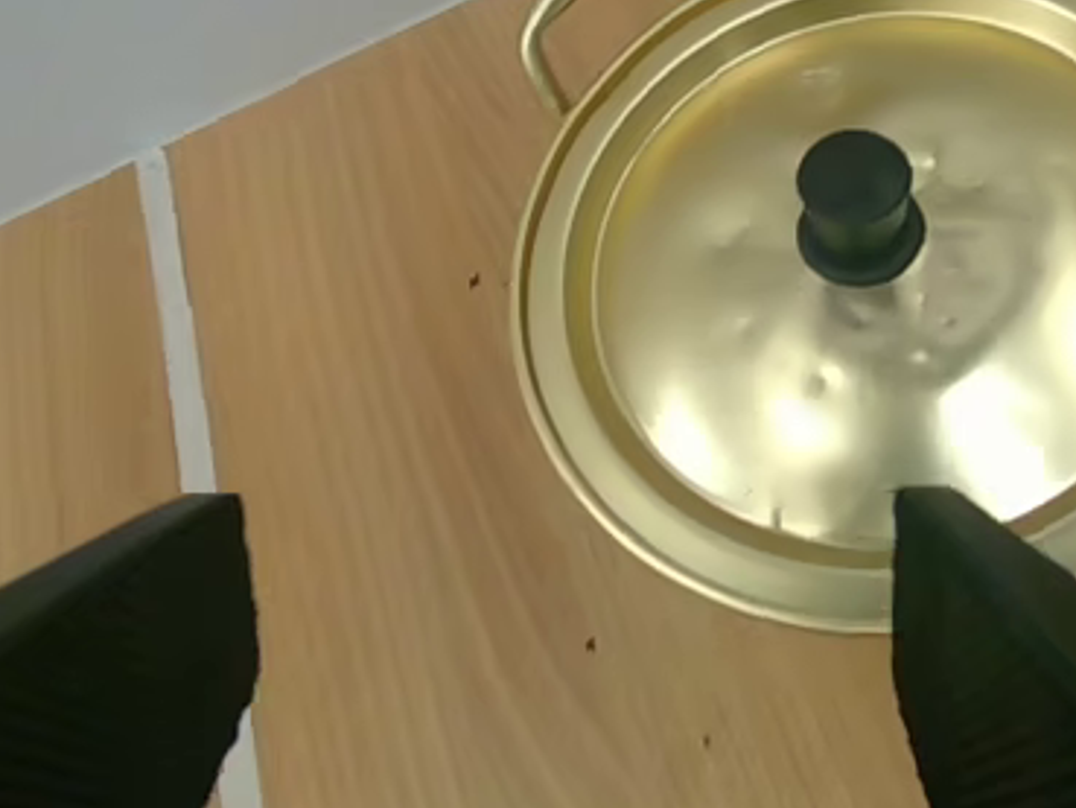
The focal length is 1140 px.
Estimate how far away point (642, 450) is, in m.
0.25
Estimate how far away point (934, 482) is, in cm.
22.6
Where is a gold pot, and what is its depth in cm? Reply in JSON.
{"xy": [919, 208], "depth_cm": 25.0}
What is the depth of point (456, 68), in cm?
40.8
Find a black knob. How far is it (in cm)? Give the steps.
Position in the image: (861, 223)
Endpoints: (860, 129), (860, 284)
Apparent span = 284 − 129 = 155 px
Real span ≈ 3.3 cm
Depth = focal length × real span / apparent span = 1140 × 3.3 / 155 = 24.3 cm
